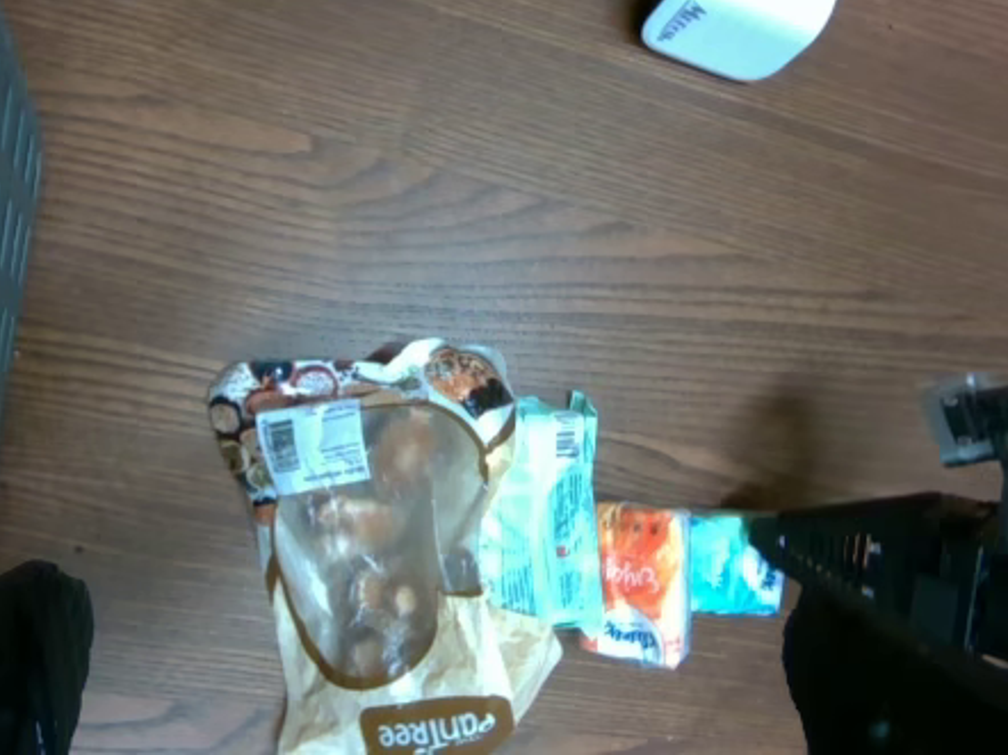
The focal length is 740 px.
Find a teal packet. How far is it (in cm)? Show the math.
Location: (537, 530)
Edges: (535, 399), (542, 618)
Size in pixels = sqrt((542 - 535)**2 + (618 - 399)**2) = 219 px
Physical size ~ 10.9 cm
Distance = focal length * physical size / size in pixels = 740 * 10.9 / 219 = 36.8 cm
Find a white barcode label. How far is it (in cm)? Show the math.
Location: (309, 436)
Edges: (263, 455), (362, 440)
Size in pixels = sqrt((362 - 263)**2 + (455 - 440)**2) = 100 px
Physical size ~ 4.8 cm
Distance = focal length * physical size / size in pixels = 740 * 4.8 / 100 = 35.5 cm
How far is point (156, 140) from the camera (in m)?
0.365
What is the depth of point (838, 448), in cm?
45.2
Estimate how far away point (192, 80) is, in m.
0.371
